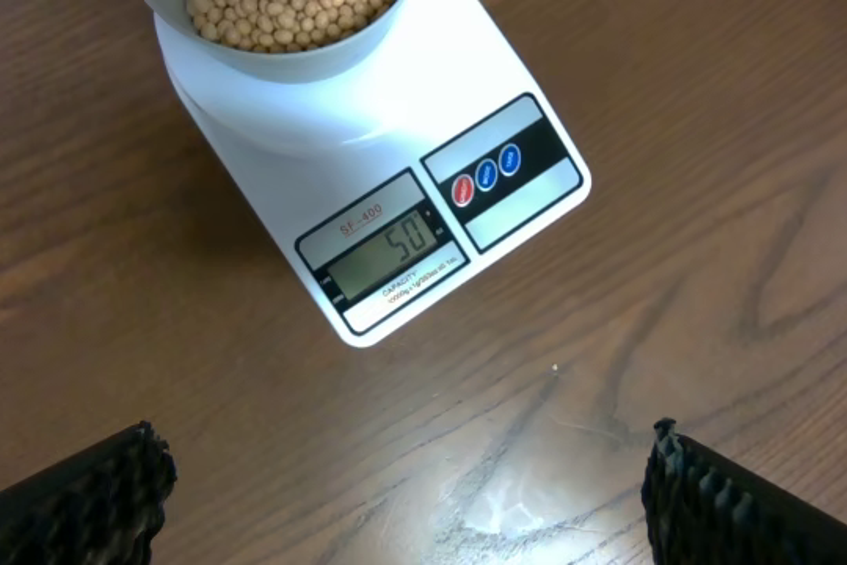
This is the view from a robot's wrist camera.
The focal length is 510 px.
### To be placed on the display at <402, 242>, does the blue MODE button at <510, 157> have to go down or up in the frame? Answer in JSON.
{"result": "down"}

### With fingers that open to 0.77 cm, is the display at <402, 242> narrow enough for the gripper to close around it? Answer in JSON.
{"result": false}

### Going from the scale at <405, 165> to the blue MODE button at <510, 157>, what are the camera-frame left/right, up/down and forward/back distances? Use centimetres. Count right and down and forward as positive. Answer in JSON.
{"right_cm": 5.2, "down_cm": -0.6, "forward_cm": 0.7}

